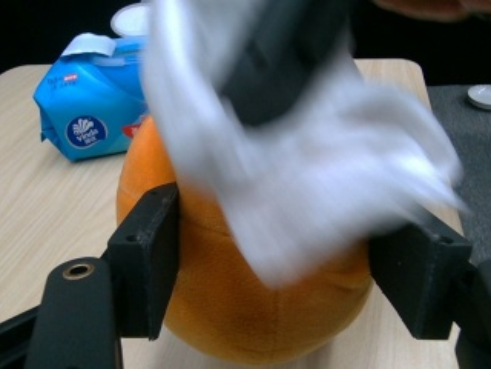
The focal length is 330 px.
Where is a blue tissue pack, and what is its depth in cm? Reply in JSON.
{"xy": [89, 100], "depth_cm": 27.6}
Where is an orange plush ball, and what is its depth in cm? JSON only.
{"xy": [247, 323], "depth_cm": 8.9}
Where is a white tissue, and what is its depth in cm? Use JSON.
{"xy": [324, 177], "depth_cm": 7.3}
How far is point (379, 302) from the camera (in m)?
0.181
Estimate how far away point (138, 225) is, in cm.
7.4
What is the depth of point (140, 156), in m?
0.098
